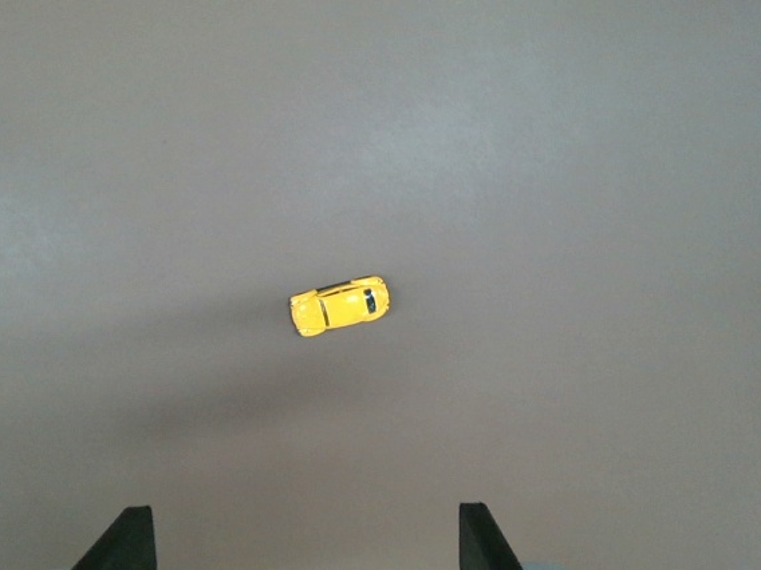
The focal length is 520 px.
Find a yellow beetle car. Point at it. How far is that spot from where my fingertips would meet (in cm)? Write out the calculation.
Where the fingertips would meet: pixel (309, 511), depth ≈ 16.4 cm
Yellow beetle car: pixel (354, 301), depth ≈ 55.0 cm
Ahead = object depth - fingertip depth = 55.0 - 16.4 = 38.6 cm
Right of the fingertips ≈ 2.2 cm
Down from the fingertips ≈ -8.3 cm
Total distance = √(ahead² + right² + down²) = √(38.6² + 2.2² + (-8.3)²) = 39.5 cm
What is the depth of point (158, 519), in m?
0.638
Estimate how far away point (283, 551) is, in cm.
64.6
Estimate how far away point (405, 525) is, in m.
0.635
